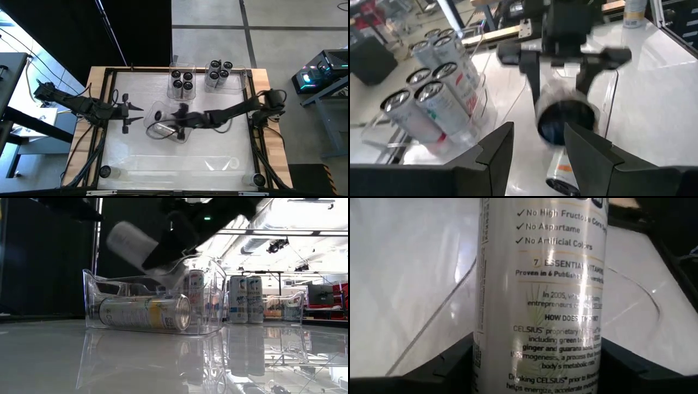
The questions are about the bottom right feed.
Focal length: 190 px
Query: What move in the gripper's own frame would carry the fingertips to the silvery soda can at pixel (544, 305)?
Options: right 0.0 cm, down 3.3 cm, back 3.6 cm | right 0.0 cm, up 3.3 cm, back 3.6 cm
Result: right 0.0 cm, up 3.3 cm, back 3.6 cm
